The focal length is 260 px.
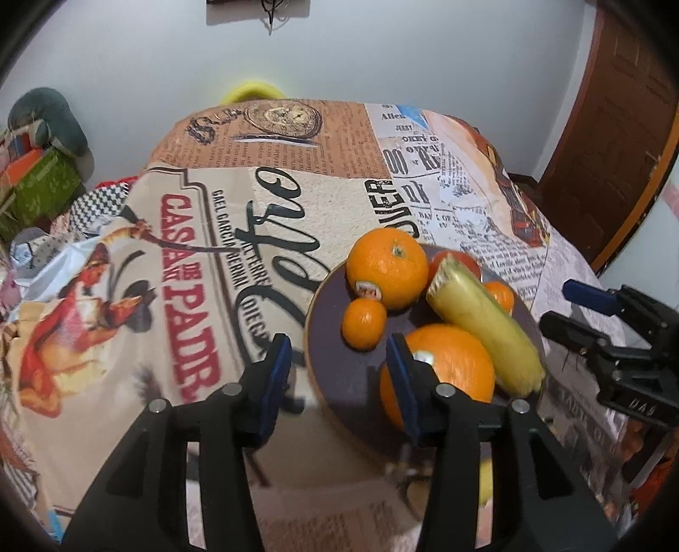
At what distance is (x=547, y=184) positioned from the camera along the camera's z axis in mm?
1497

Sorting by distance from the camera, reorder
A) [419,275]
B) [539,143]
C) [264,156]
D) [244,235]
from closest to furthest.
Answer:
1. [419,275]
2. [244,235]
3. [264,156]
4. [539,143]

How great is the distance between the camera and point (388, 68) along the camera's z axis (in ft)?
2.973

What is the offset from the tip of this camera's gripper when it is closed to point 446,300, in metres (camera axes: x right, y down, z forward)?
(0.066, -0.018, 0.021)

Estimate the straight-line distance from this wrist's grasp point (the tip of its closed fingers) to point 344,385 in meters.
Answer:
0.040

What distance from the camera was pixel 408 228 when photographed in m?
0.273

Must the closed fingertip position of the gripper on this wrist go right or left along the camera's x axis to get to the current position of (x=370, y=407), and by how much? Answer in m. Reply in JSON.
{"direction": "right", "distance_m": 0.019}

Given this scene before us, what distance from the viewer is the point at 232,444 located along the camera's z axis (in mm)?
53

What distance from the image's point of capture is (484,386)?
0.372 ft

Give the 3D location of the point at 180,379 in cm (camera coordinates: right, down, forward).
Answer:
(-10.8, 7.2, 14.2)

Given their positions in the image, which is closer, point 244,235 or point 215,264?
point 215,264

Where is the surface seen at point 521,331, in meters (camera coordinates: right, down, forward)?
(0.122, 0.039, 0.142)

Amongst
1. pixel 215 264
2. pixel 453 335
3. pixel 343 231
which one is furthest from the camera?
pixel 343 231

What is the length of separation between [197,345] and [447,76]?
57.86 inches

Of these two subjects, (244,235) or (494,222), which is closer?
(244,235)

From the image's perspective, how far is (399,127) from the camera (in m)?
0.399

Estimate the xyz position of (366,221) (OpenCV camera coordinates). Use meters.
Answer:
(0.030, -0.058, 0.286)

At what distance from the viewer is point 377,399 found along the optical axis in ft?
0.490

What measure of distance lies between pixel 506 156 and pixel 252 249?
1939 millimetres

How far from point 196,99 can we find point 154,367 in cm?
115.6

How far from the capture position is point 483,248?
26.5 centimetres

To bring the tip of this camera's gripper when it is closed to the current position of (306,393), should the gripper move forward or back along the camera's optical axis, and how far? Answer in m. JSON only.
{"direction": "forward", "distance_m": 0.021}

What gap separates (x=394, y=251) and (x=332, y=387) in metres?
0.099

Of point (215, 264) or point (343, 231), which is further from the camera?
point (343, 231)

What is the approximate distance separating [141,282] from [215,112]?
0.301m

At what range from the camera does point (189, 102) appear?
801 millimetres

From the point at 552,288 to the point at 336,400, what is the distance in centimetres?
27.6
